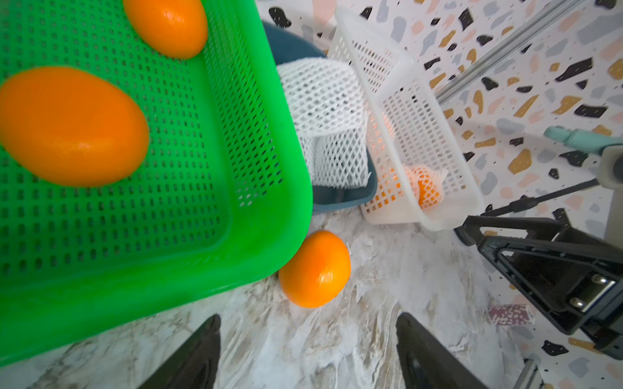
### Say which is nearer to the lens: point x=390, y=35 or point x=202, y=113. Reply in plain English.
The nearer to the camera, of point x=390, y=35 and point x=202, y=113, is point x=202, y=113.

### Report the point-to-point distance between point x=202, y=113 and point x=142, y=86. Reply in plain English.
The distance of point x=202, y=113 from point x=142, y=86 is about 5.8 centimetres.

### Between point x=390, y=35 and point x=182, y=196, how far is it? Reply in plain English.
The distance from point x=182, y=196 to point x=390, y=35 is 54.2 centimetres.

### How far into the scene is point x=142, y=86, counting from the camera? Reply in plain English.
Point x=142, y=86 sits 22.4 centimetres from the camera.

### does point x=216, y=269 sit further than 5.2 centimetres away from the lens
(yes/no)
Yes.

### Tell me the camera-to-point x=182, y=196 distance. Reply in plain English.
The camera is separated from point x=182, y=196 by 20.9 centimetres.

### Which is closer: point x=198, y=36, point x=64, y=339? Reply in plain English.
Comparing point x=198, y=36 and point x=64, y=339, the smaller distance from the camera belongs to point x=64, y=339.

